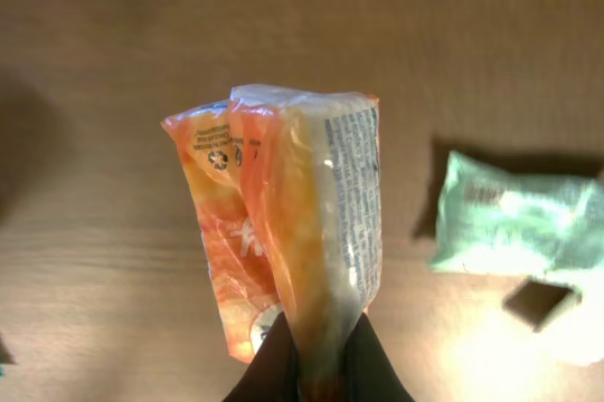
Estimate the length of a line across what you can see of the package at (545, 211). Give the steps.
True span ≈ 6.9 cm
Edge pixels: (534, 278), (551, 176)
Apparent span = √((551 − 534)² + (278 − 176)²) = 103 px
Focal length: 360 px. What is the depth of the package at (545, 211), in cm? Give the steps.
Distance = focal length × true span / apparent span = 360 × 6.9 / 103 = 24.1 cm
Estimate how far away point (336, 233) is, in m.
0.075
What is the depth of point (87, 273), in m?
0.306
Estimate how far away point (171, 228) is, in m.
0.285
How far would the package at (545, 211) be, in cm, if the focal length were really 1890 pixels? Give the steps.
Distance = focal length × true span / apparent span = 1890 × 6.9 / 103 = 126.6 cm
